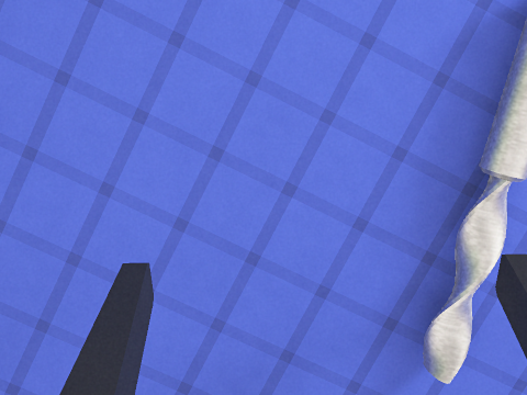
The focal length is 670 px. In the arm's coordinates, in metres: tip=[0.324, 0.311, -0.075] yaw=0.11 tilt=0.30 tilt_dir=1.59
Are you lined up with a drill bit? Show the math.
Drill bit: pixel (503, 167)
Going straight down, the gripper lands at: (314, 244)
Gap right in the image ≈ 0.046 m
Gap up in the image ≈ 0.022 m
Image right, in the arm's axes = (cos(yaw), sin(yaw)) = (cos(0.11), sin(0.11)) = (0.994, 0.110)
Image up, in the arm's axes = (-sin(yaw), cos(yaw)) = (-0.110, 0.994)
Move = gap right × image right + gap up × image up = 0.046 × (0.994, 0.110) + 0.022 × (-0.110, 0.994) = (0.043, 0.027) m
Target = tip + move = (0.324, 0.311) + (0.043, 0.027) = (0.367, 0.338) m
Distance to move = √(0.043² + 0.027²) = 0.051 m
Lined up (within 0.02 m)? 0.051 ≥ 0.02, so no
